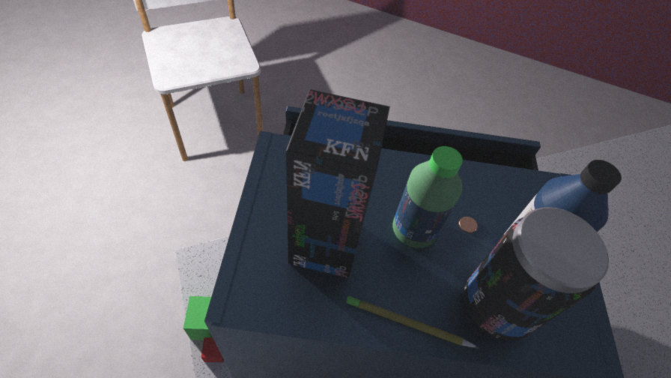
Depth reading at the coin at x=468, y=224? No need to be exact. 22 inches.
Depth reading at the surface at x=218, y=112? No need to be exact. 90 inches.
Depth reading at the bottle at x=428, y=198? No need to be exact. 18 inches.
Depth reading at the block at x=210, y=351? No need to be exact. 32 inches.
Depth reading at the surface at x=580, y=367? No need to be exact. 18 inches.
